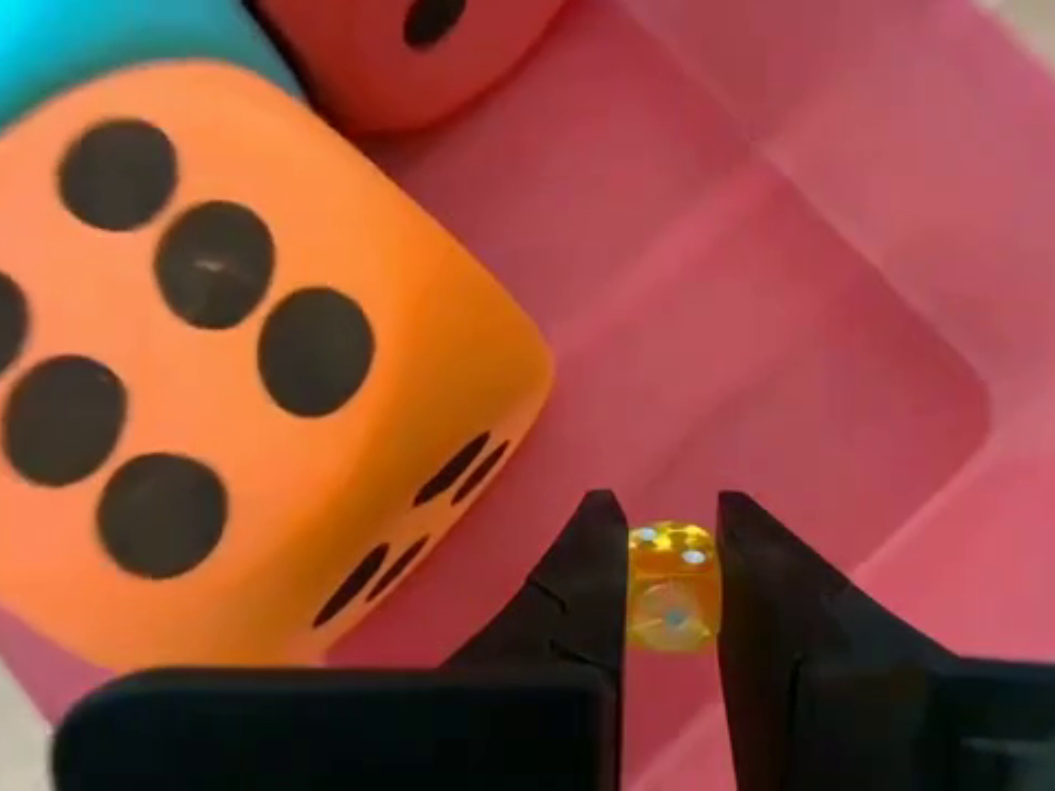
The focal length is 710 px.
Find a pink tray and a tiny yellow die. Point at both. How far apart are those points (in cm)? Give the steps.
Pink tray: pixel (926, 286), depth ≈ 18.2 cm
Tiny yellow die: pixel (671, 592), depth ≈ 9.5 cm
Offset in the image plane ≈ 9.5 cm
Depth offset = 18.2 - 9.5 = 8.7 cm
Distance = √(offset in the image plane² + depth offset²) = √(9.5² + 8.7²) = 12.9 cm
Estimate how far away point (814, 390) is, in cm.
17.7
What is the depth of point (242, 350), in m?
0.094
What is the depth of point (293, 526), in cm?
9.2
